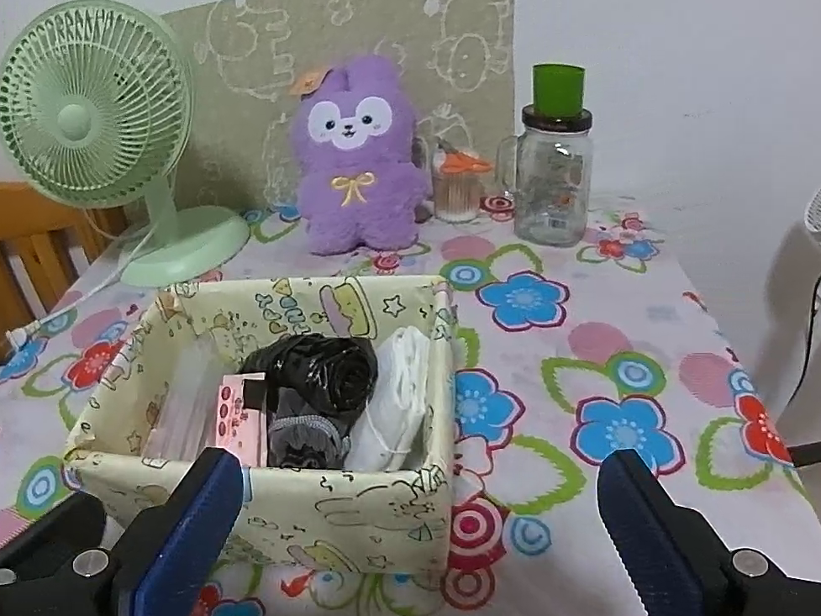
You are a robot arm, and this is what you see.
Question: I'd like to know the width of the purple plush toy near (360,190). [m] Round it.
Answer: 0.12

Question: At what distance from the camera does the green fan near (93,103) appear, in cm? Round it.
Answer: 36

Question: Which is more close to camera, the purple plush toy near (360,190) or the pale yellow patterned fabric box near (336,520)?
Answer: pale yellow patterned fabric box

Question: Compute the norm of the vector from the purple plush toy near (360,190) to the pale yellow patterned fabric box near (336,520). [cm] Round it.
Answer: 37

